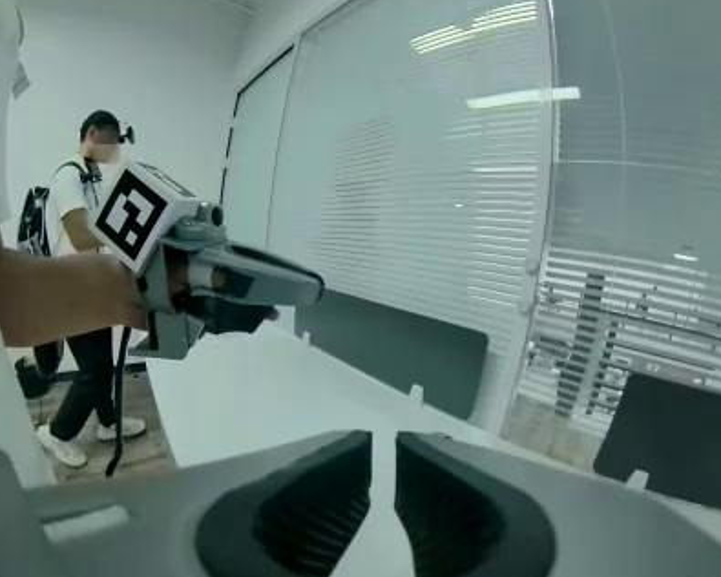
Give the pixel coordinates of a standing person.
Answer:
[90,287]

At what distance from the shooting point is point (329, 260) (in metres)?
1.043

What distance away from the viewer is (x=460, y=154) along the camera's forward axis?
671 mm

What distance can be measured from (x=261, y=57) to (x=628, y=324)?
244.9cm

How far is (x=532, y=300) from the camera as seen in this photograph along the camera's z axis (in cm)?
54.2

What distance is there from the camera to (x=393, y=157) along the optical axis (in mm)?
830

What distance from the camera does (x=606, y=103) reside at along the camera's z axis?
410 mm

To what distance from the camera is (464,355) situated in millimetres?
637

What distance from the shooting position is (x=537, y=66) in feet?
1.653

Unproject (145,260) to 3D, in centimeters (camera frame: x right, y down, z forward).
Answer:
(-15.4, -2.1, 17.1)

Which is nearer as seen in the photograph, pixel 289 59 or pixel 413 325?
pixel 413 325

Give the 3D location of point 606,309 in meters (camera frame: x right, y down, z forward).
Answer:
(0.505, 0.039, 0.443)

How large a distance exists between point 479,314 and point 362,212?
51.7 centimetres

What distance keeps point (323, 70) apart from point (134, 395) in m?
2.401

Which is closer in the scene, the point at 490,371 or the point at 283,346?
the point at 490,371

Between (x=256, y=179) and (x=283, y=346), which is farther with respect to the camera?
(x=256, y=179)

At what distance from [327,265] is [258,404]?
1.879ft

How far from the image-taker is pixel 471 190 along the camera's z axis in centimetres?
65.4
